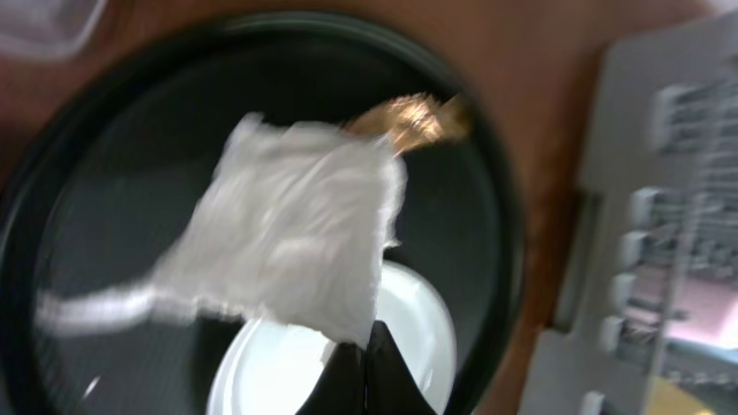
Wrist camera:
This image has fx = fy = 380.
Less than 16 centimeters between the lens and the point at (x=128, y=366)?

No

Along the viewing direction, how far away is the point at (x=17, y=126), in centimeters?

18.7 centimeters

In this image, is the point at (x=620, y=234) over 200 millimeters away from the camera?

Yes

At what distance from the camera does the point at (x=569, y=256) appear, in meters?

0.397 meters

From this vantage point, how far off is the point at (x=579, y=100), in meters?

0.382 meters

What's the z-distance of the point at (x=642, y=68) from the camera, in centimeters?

36.2 centimeters

